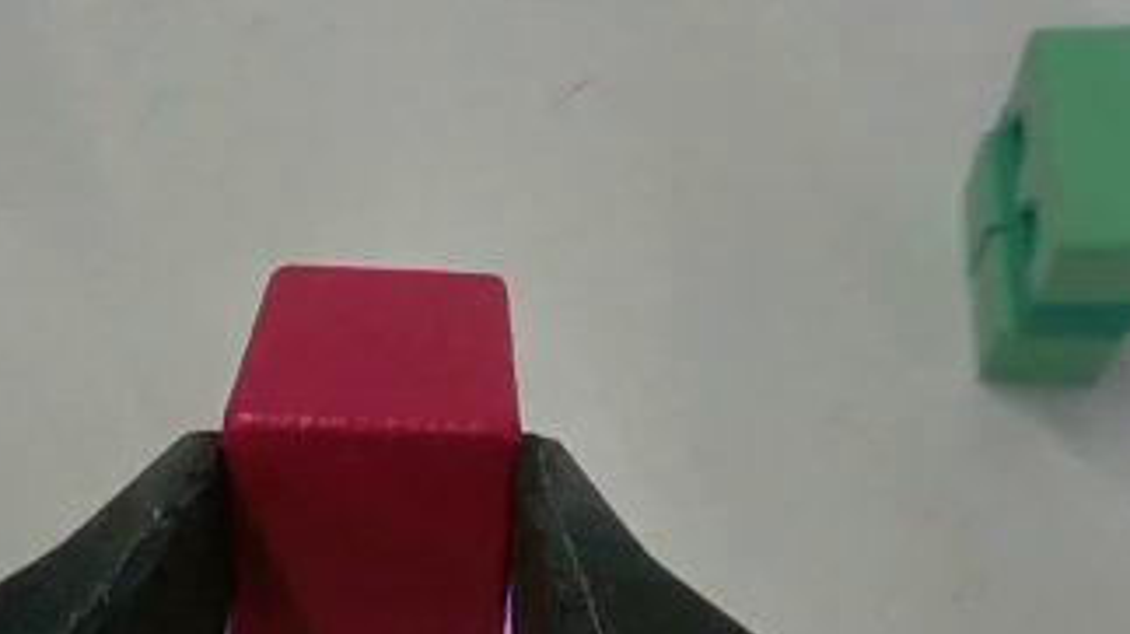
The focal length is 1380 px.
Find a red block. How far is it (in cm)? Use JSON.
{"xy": [372, 429], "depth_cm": 13.6}
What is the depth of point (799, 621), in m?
0.346
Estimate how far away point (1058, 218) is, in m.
0.305
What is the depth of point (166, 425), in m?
0.401
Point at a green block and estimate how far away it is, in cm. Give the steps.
Position in the image: (1096, 127)
Opposite edges: (1092, 28), (1117, 304)
Apparent size = sqrt((1117 - 1092)**2 + (304 - 28)**2) = 277 px
True size ~ 6.5 cm
Depth = focal length * true size / apparent size = 1380 * 6.5 / 277 = 32.4 cm
